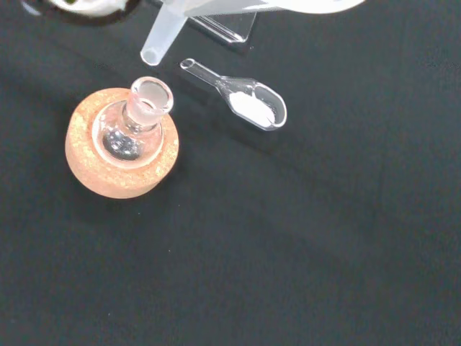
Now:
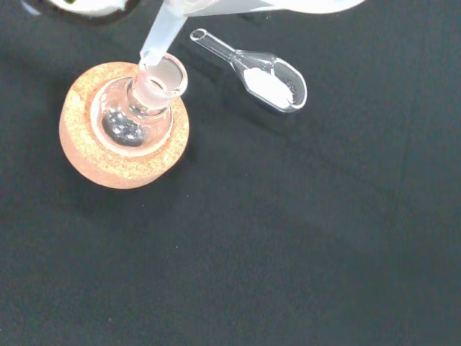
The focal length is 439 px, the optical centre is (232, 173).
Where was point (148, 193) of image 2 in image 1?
[144, 203]
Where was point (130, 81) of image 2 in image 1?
[125, 103]
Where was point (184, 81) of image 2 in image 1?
[171, 100]
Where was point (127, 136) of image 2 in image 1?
[124, 151]
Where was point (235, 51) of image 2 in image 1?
[221, 77]
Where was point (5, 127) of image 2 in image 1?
[18, 145]
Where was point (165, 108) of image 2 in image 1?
[155, 124]
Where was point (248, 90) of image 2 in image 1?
[233, 111]
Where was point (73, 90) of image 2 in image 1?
[77, 112]
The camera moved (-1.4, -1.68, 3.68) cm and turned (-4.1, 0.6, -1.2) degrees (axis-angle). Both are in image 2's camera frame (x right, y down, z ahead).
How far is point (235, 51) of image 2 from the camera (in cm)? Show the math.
Same point in image 1: (221, 77)
Lens distortion: small
Corrected for the turn = (221, 77) rotated by (4.1, -0.6, 1.2) degrees = (219, 43)
Shift in x = 219 - 235 = -16 px
Pixels from centre = 219 - 232 = -13 px
Depth = (focal length · move right - pixels from centre · move ahead) / shift = (439 · (-1.4) - (-13) · 3.68) / (-16) = (-614.6 - (-47.84)) / (-16) = -566.76 / (-16) = 35.4 cm
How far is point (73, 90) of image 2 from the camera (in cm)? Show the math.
Same point in image 1: (77, 112)
Lens distortion: small
Corrected for the turn = (77, 112) rotated by (4.1, -0.6, 1.2) degrees = (71, 76)
Shift in y = 76 - 90 = -14 px
Pixels from centre = 76 - 173 = -97 px
Depth = (focal length · move down - pixels from centre · move ahead) / shift = (439 · (-1.68) - (-97) · 3.68) / (-14) = (-737.52 - (-356.96)) / (-14) = -380.56 / (-14) = 27.2 cm
